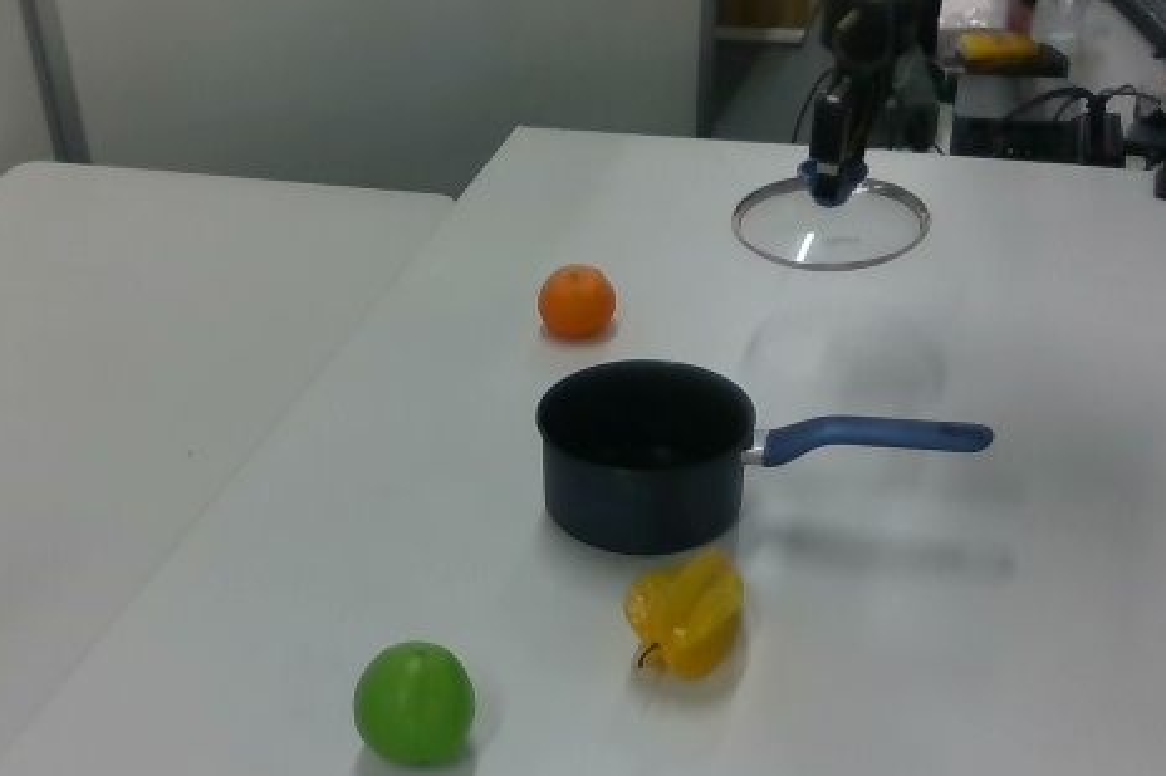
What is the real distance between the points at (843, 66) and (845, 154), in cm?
7.4
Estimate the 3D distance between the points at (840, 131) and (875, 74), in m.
0.075
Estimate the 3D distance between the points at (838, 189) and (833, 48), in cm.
12.2
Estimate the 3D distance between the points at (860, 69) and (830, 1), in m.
0.059
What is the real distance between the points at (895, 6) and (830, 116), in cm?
9.6
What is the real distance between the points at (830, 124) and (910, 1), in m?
0.111
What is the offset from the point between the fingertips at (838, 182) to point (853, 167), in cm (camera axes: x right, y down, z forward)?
1.7, -1.7, 1.5
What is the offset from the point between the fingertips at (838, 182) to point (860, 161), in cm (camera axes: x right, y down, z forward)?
2.2, -2.0, 0.9
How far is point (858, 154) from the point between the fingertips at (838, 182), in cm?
3.3
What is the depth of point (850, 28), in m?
1.222
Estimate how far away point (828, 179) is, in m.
1.303
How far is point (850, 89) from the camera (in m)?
1.246
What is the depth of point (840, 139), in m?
1.252
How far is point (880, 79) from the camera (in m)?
1.279
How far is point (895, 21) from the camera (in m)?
1.212
